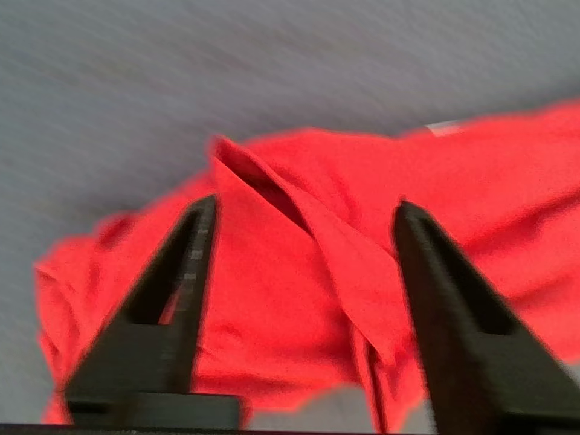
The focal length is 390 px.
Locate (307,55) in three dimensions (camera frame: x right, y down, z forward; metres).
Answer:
(0.008, -0.080, 0.198)

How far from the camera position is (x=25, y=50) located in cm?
17.2

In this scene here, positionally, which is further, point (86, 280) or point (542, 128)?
point (542, 128)

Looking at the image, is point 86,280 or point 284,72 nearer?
point 86,280

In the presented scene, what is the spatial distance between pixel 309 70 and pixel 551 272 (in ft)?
0.503

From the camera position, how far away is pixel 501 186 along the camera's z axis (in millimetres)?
186

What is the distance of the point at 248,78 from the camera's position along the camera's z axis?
0.629ft

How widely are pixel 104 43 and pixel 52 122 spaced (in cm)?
4.4

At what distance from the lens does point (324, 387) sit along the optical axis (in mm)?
188

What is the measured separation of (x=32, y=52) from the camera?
173mm

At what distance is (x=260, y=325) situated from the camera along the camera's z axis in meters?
0.177

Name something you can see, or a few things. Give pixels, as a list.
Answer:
- garment (249, 272)

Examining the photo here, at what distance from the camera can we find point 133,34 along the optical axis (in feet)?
0.595

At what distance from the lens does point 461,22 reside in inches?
8.42

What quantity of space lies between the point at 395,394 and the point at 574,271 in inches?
4.33

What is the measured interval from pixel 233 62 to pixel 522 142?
0.467 feet

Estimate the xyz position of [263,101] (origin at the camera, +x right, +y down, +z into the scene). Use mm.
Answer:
(-13, -57, 193)
